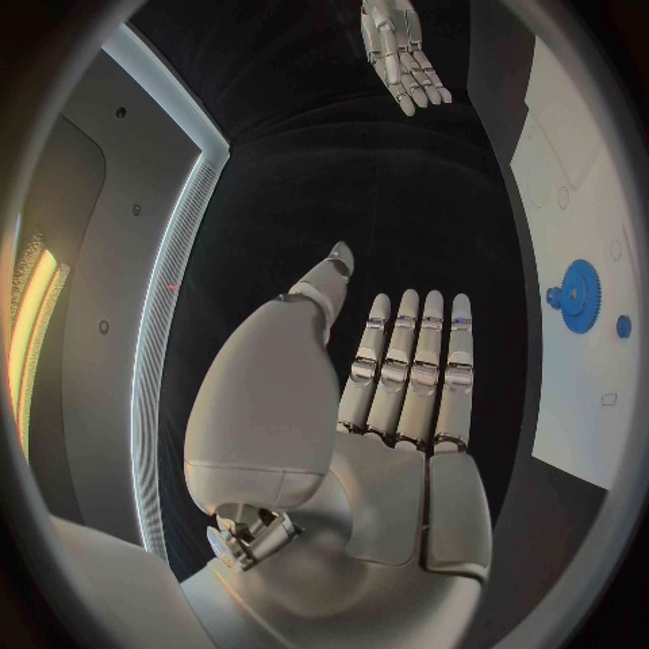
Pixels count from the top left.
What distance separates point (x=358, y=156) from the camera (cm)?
Roughly 59.5 centimetres from the viewpoint.

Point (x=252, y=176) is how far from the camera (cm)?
Close to 91.9 centimetres.

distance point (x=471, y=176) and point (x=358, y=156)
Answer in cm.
It's about 41.4 centimetres.

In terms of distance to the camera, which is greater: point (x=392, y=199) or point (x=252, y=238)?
Point (x=252, y=238) is the more distant one.

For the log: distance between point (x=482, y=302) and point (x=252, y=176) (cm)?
Estimated: 122.7 centimetres.

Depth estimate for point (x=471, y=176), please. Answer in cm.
Close to 40.8 centimetres.

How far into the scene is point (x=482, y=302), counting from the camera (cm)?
About 41.4 centimetres.

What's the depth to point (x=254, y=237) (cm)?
Somewhere near 79.4 centimetres.

